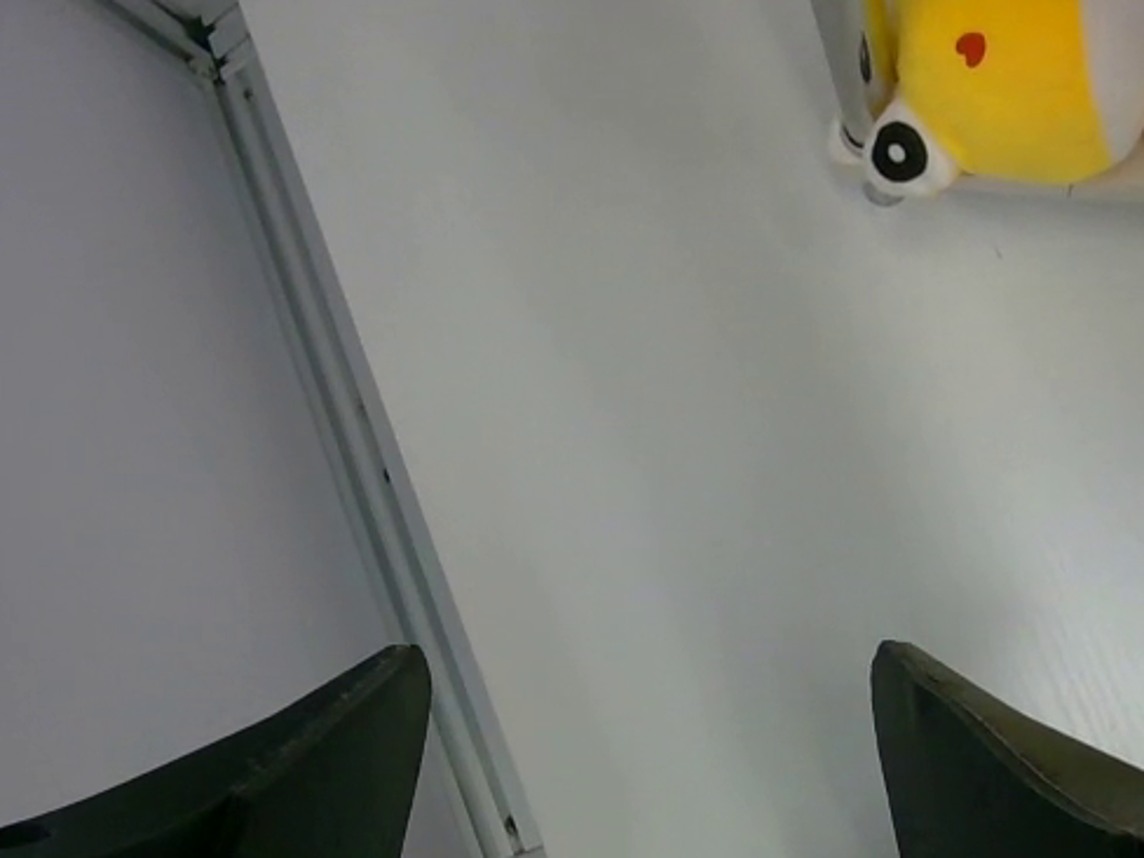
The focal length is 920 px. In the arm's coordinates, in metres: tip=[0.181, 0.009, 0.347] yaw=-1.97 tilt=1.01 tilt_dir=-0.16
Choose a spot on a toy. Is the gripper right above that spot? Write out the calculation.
Toy: at (1027, 80)
Spot straight below the gripper: (886, 646)
Error right in the image: about 0.071 m
Error up in the image: about 0.202 m
Image right, in the arm's axes = (cos(yaw), sin(yaw)) = (cos(-1.97), sin(-1.97)) = (-0.389, -0.921)
Image up, in the arm's axes = (-sin(yaw), cos(yaw)) = (0.921, -0.389)
Move = error right * image right + error up * image up = 0.071 * (-0.389, -0.921) + 0.202 * (0.921, -0.389) = (0.158, -0.144) m
Target = tip + move = (0.181, 0.009) + (0.158, -0.144) = (0.339, -0.135) m
Distance to move = sqrt(0.158^2 + (-0.144)^2) = 0.214 m
Lined up (within 0.02 m)? 0.214 >= 0.02, so no
